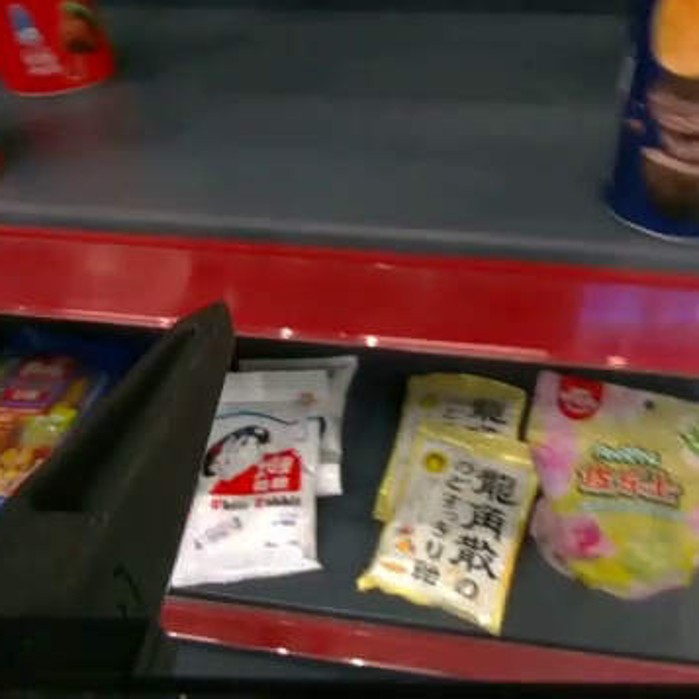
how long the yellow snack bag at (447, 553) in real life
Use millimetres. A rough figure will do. 189 millimetres
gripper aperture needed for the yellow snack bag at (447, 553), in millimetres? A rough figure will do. 118 millimetres
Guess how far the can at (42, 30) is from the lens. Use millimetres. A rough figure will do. 366 millimetres
